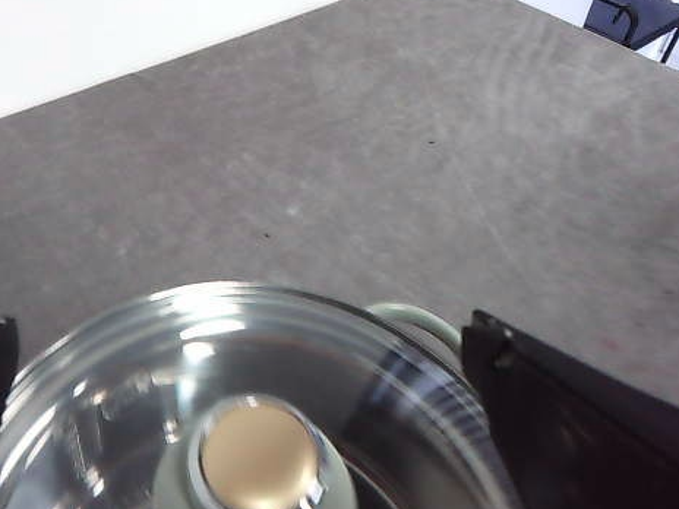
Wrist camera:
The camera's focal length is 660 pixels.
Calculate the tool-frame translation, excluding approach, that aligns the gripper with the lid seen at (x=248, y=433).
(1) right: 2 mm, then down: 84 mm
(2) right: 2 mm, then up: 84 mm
1

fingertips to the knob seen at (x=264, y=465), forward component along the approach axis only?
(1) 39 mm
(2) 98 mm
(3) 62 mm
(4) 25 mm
3

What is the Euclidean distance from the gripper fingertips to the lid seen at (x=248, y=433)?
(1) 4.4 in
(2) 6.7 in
1

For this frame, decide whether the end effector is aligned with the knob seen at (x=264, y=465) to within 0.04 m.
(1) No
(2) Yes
1

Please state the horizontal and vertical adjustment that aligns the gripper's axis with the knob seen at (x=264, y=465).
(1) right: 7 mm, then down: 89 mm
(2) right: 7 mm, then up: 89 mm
1

